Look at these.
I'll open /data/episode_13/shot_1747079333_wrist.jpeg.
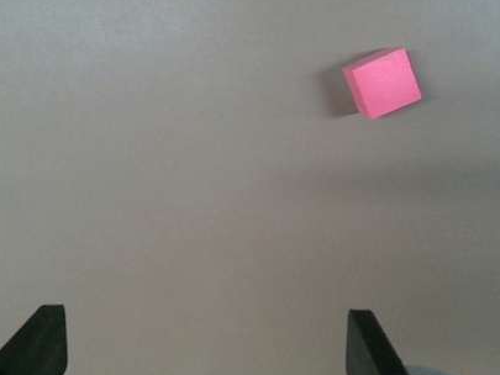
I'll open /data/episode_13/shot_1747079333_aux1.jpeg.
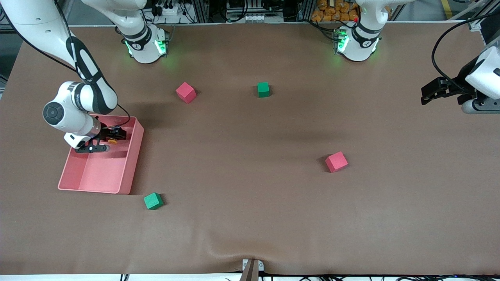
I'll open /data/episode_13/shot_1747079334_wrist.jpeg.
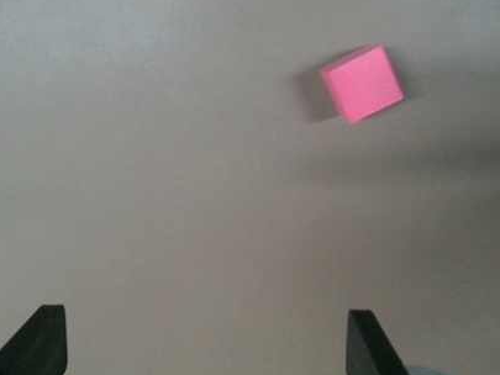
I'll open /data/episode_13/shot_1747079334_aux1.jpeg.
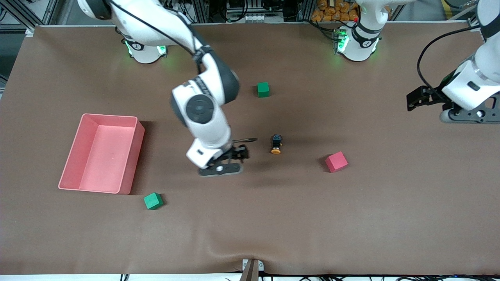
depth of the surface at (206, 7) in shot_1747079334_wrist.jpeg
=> 518 mm
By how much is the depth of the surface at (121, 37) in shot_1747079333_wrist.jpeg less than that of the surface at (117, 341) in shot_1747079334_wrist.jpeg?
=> 85 mm
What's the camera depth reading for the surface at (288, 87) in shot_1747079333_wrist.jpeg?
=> 574 mm
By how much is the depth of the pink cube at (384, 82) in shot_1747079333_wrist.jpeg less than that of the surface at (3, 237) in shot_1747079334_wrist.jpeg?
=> 93 mm
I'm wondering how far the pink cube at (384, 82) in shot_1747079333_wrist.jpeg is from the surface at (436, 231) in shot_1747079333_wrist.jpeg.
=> 223 mm
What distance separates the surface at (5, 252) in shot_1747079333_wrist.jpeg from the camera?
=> 644 mm
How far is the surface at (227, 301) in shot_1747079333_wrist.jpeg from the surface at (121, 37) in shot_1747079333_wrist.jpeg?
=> 369 mm
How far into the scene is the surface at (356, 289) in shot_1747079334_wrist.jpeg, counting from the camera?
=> 617 mm
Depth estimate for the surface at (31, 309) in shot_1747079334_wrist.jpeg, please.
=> 634 mm
